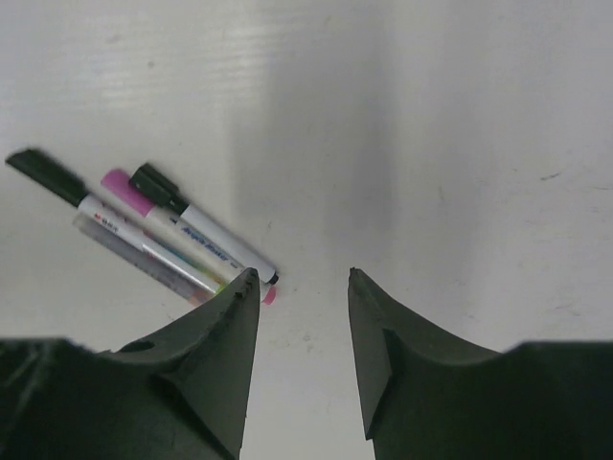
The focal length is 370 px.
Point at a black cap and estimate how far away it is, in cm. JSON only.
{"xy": [31, 162], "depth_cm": 20.1}
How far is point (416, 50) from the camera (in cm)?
19.8
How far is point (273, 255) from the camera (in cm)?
23.8
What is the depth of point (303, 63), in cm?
19.8
